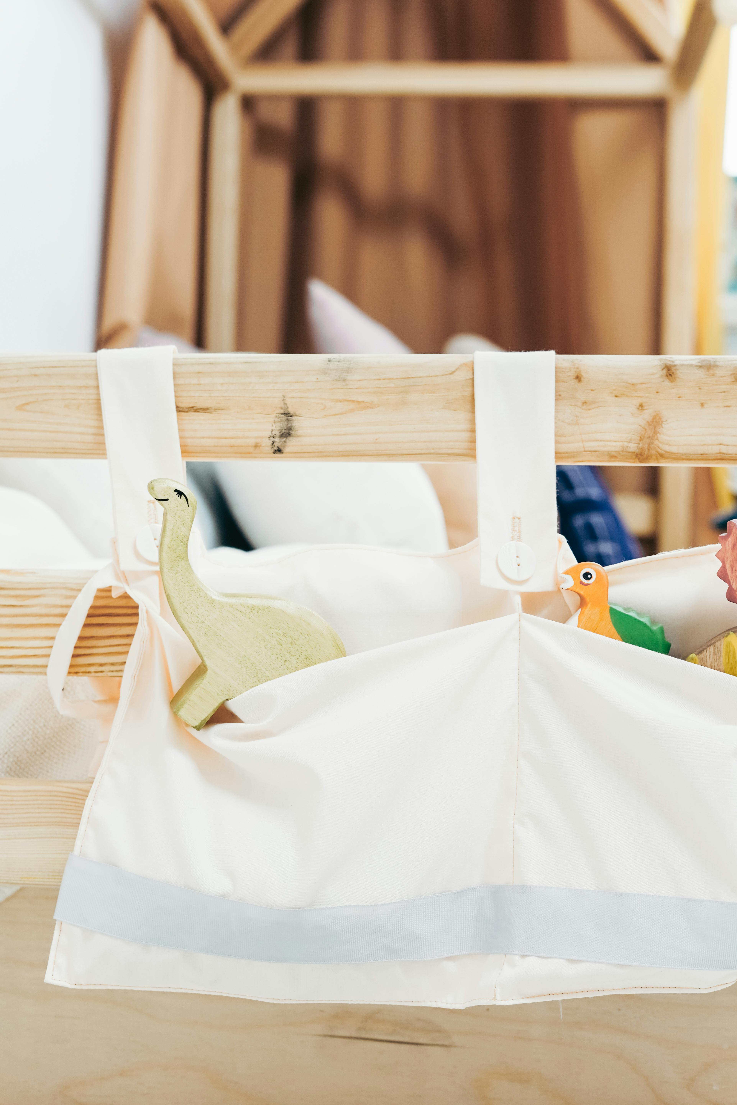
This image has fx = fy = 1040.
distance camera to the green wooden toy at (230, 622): 0.73 m
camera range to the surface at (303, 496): 1.21 m
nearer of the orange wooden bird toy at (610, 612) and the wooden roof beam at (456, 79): the orange wooden bird toy
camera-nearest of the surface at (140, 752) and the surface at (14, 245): the surface at (140, 752)
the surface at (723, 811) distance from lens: 0.71 m
